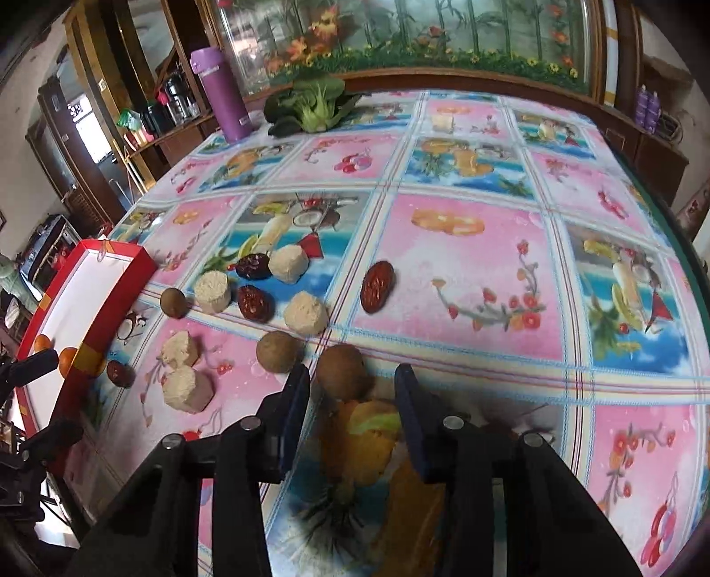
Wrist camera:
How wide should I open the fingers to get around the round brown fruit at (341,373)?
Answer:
Looks like 2.2 cm.
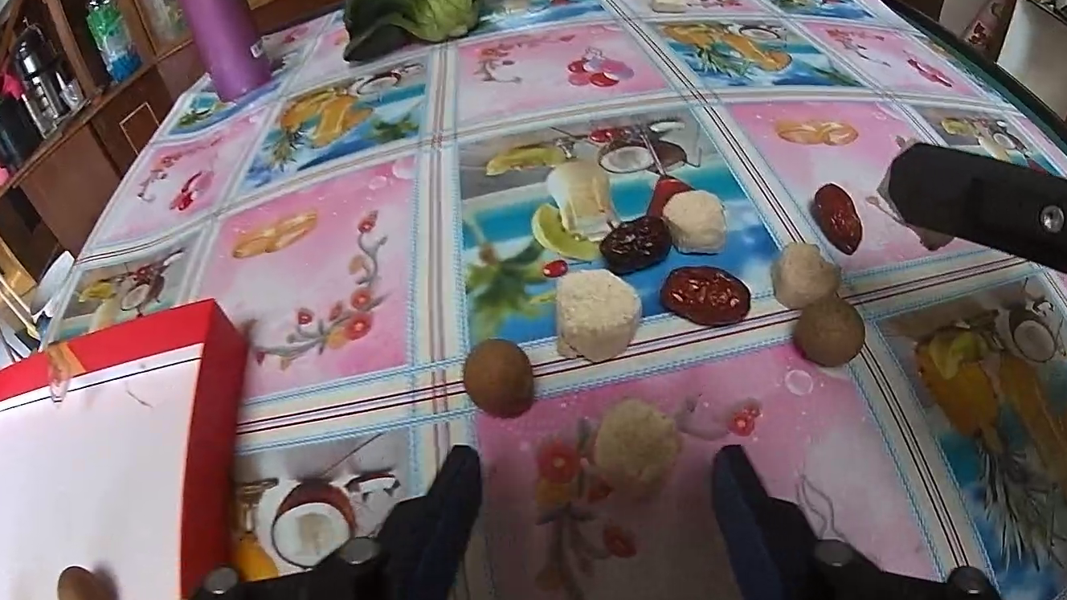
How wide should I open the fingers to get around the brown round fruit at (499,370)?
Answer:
Looks like 2.0 cm.
